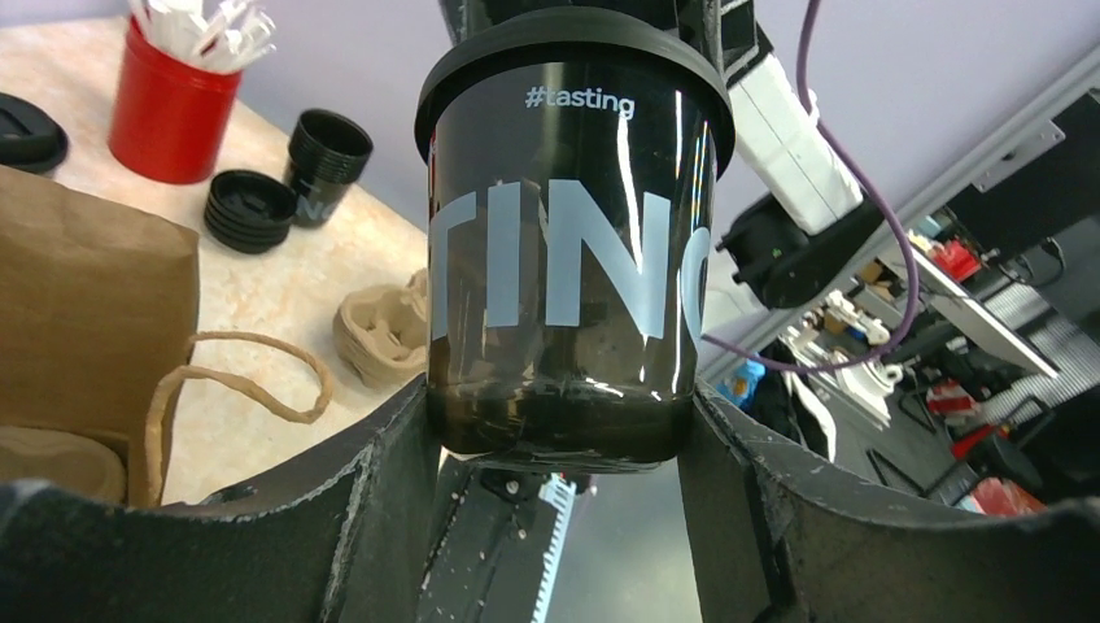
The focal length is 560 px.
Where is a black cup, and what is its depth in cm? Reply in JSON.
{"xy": [330, 148], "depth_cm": 64.2}
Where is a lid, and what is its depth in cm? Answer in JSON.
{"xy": [33, 135], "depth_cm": 45.8}
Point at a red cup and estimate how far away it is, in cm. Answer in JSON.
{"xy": [173, 100], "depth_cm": 58.1}
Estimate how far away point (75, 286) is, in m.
0.29
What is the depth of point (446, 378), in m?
0.12
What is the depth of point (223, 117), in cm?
63.1
